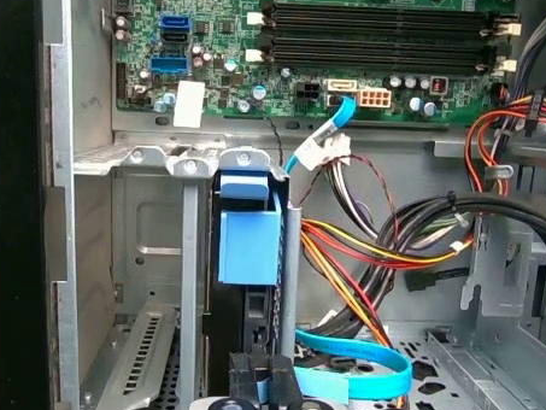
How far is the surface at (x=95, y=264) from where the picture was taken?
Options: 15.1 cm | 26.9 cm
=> 26.9 cm
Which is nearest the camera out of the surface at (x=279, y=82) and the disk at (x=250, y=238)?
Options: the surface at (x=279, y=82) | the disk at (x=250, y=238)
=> the disk at (x=250, y=238)
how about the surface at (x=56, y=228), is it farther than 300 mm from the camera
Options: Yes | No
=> No
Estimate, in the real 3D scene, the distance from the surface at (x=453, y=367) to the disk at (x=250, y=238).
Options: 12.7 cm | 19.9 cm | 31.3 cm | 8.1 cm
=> 19.9 cm
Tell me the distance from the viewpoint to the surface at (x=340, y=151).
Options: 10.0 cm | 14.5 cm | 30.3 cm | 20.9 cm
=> 30.3 cm
